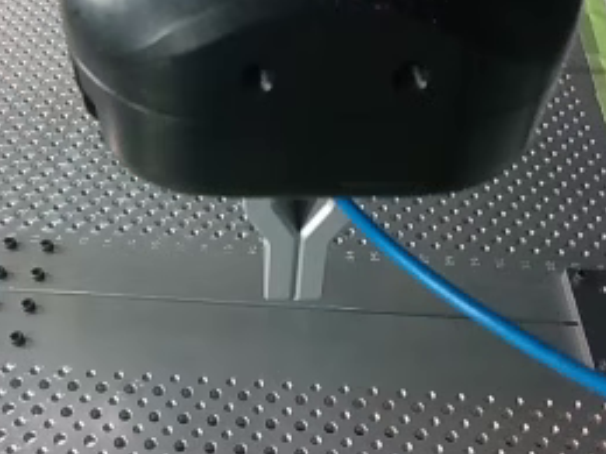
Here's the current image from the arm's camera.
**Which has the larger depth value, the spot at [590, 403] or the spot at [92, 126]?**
the spot at [92, 126]

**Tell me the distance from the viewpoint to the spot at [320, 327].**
533 millimetres

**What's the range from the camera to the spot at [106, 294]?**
536 millimetres

